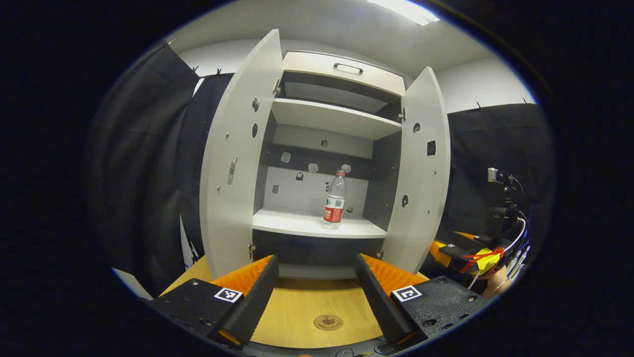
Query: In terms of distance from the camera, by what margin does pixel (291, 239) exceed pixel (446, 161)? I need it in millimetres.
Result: About 428 millimeters
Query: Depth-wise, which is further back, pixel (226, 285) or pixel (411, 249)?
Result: Pixel (411, 249)
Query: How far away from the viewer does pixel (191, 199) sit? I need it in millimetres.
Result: About 754 millimeters
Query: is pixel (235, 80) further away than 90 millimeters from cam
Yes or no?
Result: Yes
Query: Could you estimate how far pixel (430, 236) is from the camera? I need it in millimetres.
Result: About 295 millimeters
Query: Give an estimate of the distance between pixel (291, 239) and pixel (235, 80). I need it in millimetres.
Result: About 732 millimeters
